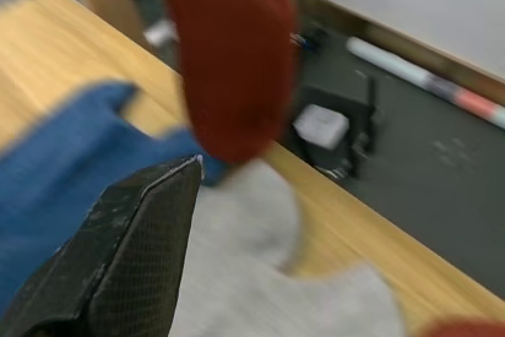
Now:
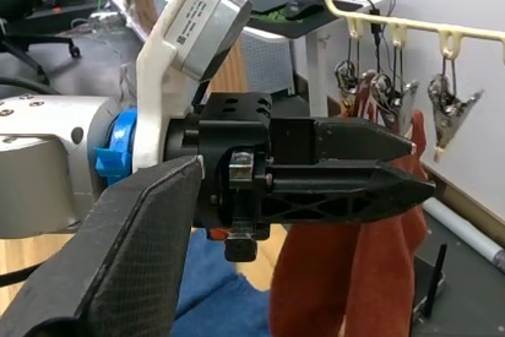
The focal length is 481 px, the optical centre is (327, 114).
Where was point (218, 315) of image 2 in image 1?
[111, 176]
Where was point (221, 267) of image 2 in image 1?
[104, 127]
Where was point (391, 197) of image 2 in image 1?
moved
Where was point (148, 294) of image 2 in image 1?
on the gripper
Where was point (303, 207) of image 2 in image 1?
moved
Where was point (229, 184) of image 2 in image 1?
moved
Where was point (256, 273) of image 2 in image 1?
[150, 126]
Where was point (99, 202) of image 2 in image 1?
on the gripper
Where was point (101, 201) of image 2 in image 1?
on the gripper
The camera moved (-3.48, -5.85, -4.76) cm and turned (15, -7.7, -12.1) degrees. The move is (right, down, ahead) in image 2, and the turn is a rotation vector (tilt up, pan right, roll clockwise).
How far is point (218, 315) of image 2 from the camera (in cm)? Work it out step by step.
In image 1: (111, 176)
Lens distortion: small
Without the rotation = (111, 176) rotated by (-15, 7.7, 12.1) degrees = (153, 262)
Disparity in x = 153 − 218 = -65 px
Pixels from centre = 153 − 327 = -174 px
Depth = (focal length × move right − pixels from centre × move ahead) / disparity = (481 × (-3.48) − (-174) × (-4.76)) / (-65) = (-1673.88 − 828.24) / (-65) = -2502.12 / (-65) = 38.5 cm
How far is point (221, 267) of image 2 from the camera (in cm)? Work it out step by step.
In image 1: (104, 127)
Lens distortion: small
Without the rotation = (104, 127) rotated by (-15, 7.7, 12.1) degrees = (162, 212)
Disparity in x = 162 − 221 = -59 px
Pixels from centre = 162 − 327 = -165 px
Depth = (focal length × move right − pixels from centre × move ahead) / disparity = (481 × (-3.48) − (-165) × (-4.76)) / (-59) = (-1673.88 − 785.4) / (-59) = -2459.28 / (-59) = 41.7 cm
